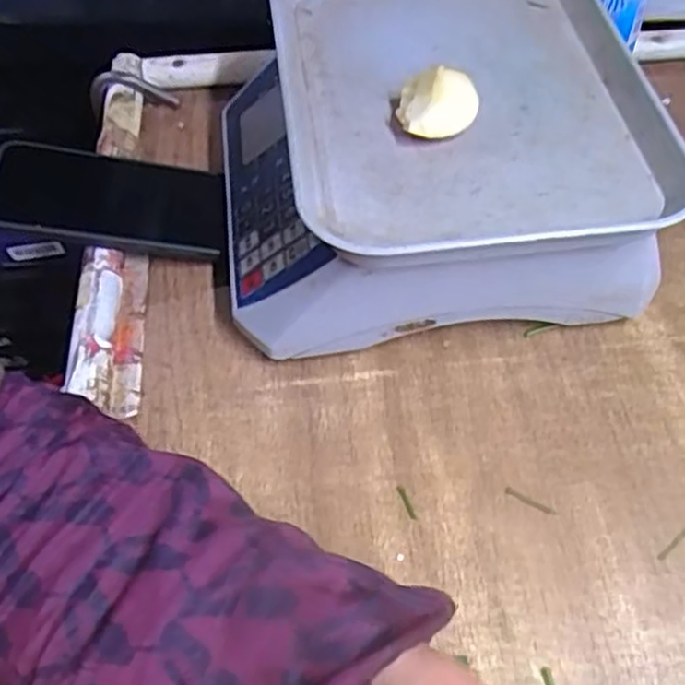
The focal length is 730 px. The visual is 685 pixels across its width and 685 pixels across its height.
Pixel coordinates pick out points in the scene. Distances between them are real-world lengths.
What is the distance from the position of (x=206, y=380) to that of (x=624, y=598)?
0.872 feet

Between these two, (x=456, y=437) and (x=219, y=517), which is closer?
(x=219, y=517)

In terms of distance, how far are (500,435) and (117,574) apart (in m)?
0.221

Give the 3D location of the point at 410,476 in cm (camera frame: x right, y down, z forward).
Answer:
(3.9, 7.5, 40.0)

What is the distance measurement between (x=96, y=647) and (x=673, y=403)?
1.098ft

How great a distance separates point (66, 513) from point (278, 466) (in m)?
0.133

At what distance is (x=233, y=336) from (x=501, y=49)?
0.823 feet

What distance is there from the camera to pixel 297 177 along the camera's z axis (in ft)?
1.258

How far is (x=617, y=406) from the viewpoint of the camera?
420 millimetres

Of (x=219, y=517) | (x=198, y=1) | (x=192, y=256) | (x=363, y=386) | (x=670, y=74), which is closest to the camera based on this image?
(x=219, y=517)

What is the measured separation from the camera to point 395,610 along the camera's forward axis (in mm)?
272

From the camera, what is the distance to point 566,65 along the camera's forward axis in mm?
461

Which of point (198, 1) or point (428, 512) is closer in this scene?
point (428, 512)

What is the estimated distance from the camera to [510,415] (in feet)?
1.385

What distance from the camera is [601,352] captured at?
1.449 ft

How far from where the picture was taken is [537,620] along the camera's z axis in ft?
1.148

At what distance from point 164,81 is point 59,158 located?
14.4cm

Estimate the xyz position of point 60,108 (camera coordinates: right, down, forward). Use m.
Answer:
(-0.251, -0.210, 0.691)

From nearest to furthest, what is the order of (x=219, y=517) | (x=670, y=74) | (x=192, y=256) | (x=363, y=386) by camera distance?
(x=219, y=517)
(x=363, y=386)
(x=192, y=256)
(x=670, y=74)

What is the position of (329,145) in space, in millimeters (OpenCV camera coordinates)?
(-6, -112, 420)

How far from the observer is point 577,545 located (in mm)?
371

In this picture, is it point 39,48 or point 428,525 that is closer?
point 428,525

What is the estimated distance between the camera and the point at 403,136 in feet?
1.368
